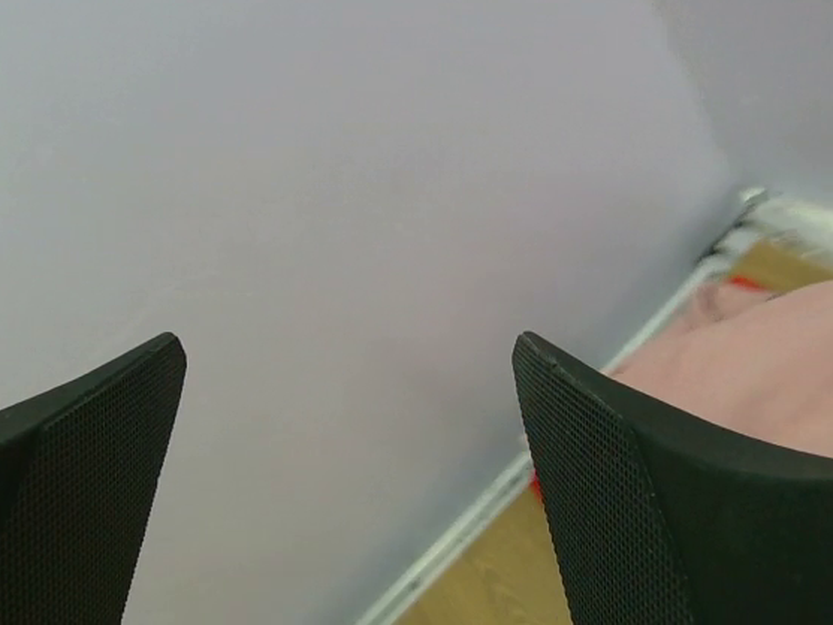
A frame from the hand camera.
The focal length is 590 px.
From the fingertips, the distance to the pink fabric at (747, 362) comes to 0.31 m.
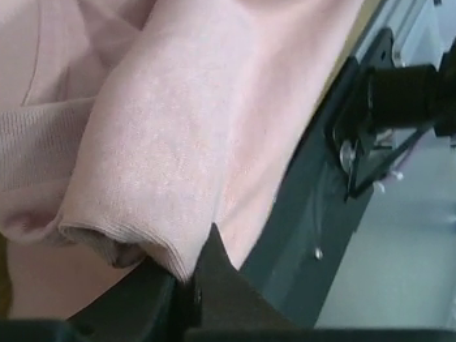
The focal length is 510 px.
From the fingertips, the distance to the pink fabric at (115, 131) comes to 0.04 m.
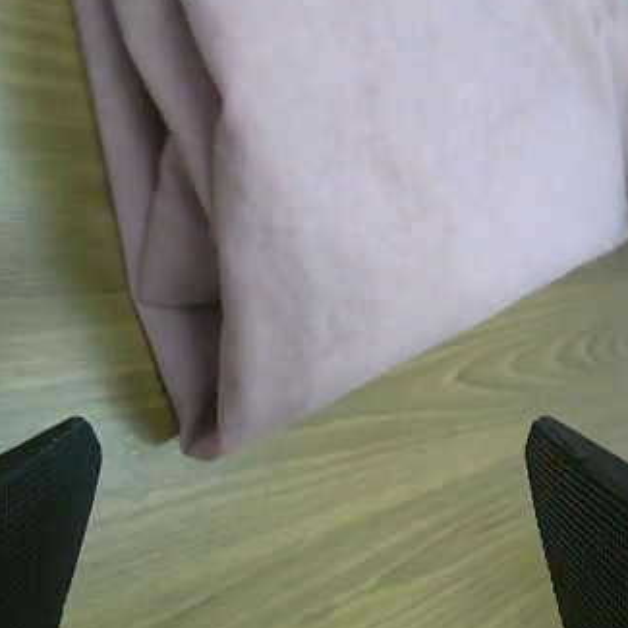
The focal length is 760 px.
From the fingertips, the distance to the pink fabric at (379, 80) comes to 0.10 m.
